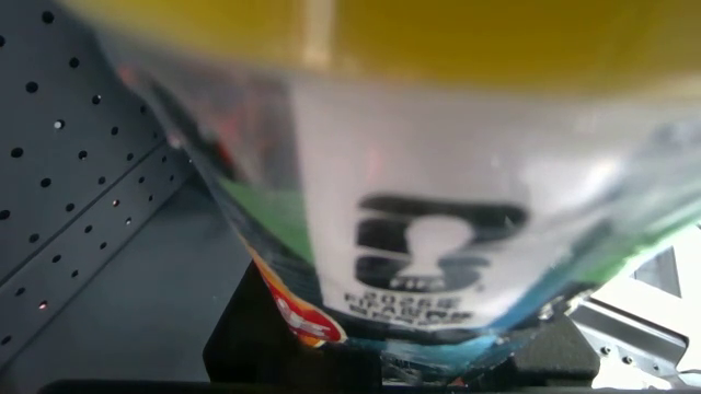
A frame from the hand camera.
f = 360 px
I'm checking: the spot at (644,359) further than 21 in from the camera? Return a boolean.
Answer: False
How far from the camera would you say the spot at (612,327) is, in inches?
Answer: Roughly 13.0 in.
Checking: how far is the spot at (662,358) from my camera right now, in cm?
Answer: About 32.1 cm from the camera.
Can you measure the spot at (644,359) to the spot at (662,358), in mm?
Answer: Somewhere around 14 mm.
